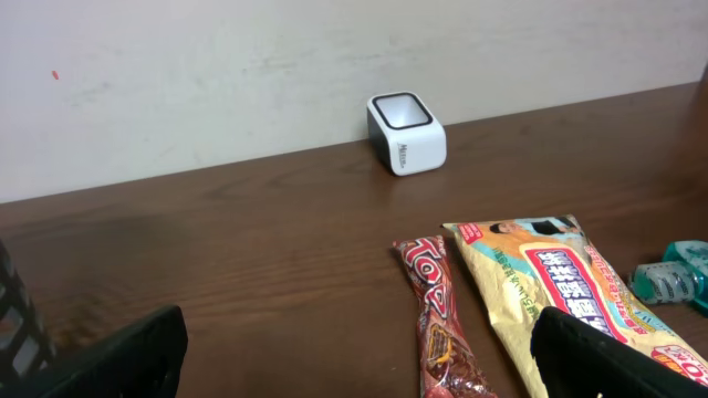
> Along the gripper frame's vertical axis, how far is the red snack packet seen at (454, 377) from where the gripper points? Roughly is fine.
Go 14 cm down.
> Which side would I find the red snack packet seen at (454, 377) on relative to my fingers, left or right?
Right, no doubt.
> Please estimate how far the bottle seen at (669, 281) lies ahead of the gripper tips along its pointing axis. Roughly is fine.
16 cm.
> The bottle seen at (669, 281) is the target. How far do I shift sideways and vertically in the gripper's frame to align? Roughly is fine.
It's 25 cm to the right and 11 cm down in the gripper's frame.
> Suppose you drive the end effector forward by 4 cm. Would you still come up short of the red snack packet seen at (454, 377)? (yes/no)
yes
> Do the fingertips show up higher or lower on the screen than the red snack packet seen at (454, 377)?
The fingertips are higher in the image.
